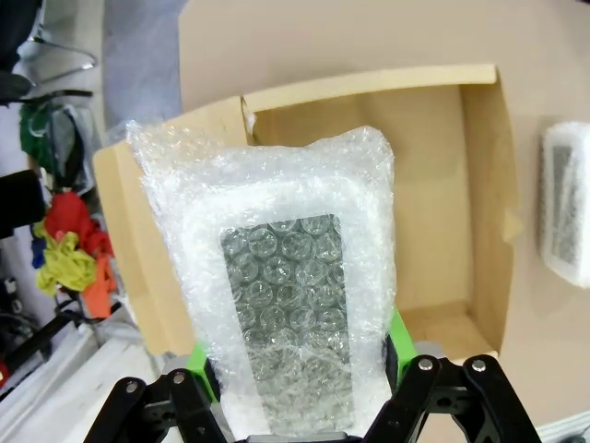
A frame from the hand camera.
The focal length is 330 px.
Say which is more distant from the camera: pixel (80, 316) or pixel (567, 327).
Answer:
pixel (80, 316)
Check if pixel (330, 165) is closer to camera than pixel (101, 225).
Answer:
yes
Along the viewing direction, how far away is pixel (191, 278), in centimetres?
Answer:
10.4 cm
I need to know which of pixel (40, 332) and pixel (385, 362) is farther from the camera.
Answer:
pixel (40, 332)
